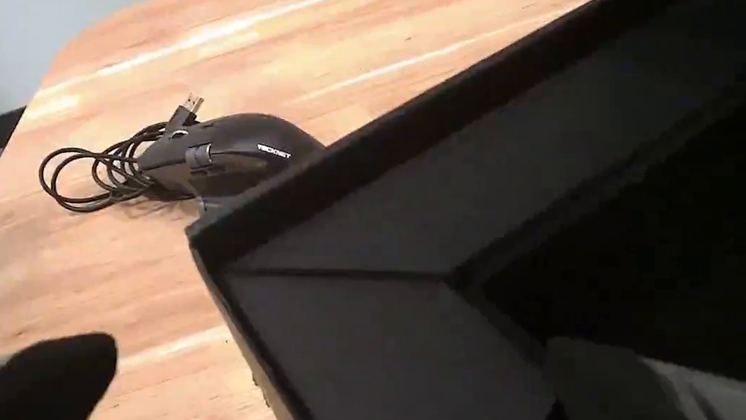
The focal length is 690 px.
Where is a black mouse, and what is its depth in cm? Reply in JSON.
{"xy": [212, 158], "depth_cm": 39.5}
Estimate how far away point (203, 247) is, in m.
0.170
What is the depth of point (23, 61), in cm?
205.4
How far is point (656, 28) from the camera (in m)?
0.205
